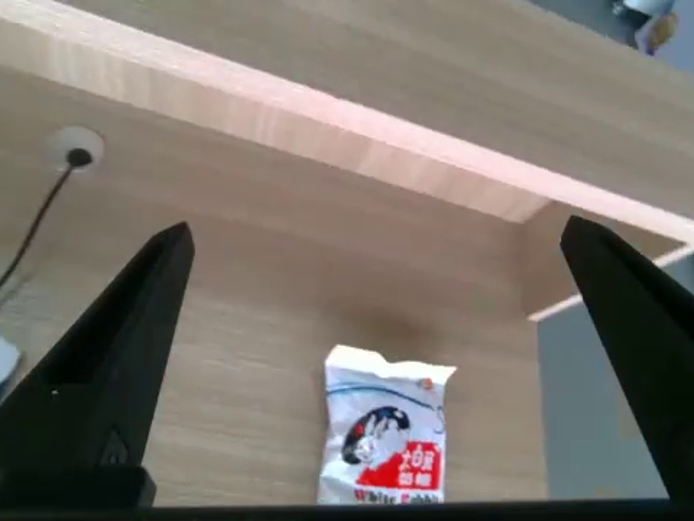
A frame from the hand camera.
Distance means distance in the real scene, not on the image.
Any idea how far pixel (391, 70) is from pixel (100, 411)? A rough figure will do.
around 32 cm
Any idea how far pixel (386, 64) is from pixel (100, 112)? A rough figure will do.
around 38 cm
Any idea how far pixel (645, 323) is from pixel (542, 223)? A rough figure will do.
around 62 cm
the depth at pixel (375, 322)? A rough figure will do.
around 57 cm
